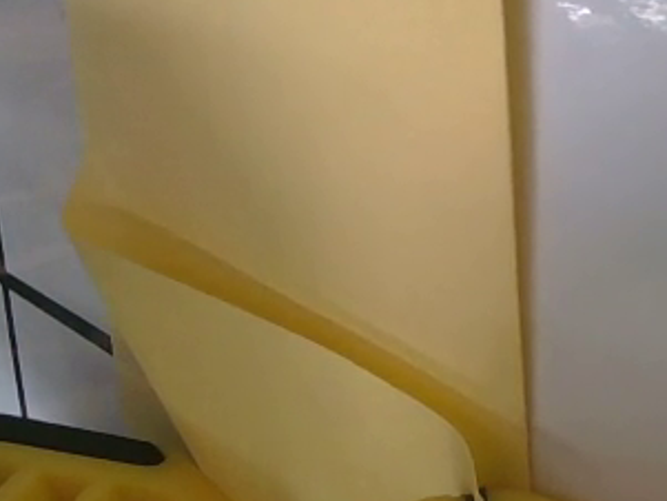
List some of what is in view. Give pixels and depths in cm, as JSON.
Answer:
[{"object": "paper", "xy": [284, 12], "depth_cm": 10.0}]

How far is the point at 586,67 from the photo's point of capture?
72 millimetres

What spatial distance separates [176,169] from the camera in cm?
12.8

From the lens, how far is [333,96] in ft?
0.319

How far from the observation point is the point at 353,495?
4.35 inches

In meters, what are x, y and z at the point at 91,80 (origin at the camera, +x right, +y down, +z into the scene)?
(-0.037, -0.026, 0.141)

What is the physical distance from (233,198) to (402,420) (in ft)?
0.125

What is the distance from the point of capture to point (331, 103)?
0.098m

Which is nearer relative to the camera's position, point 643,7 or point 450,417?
point 643,7

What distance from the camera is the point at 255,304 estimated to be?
11.9 centimetres

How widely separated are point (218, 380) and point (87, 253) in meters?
0.035

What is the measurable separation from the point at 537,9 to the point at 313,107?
33mm

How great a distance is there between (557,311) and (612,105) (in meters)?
0.021

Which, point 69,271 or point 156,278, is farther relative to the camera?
point 69,271

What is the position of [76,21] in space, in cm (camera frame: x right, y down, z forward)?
(-3.9, -3.6, 14.1)

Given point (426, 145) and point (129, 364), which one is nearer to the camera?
point (426, 145)

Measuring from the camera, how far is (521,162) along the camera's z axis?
80mm

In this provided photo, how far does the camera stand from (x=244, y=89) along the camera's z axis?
11.0cm
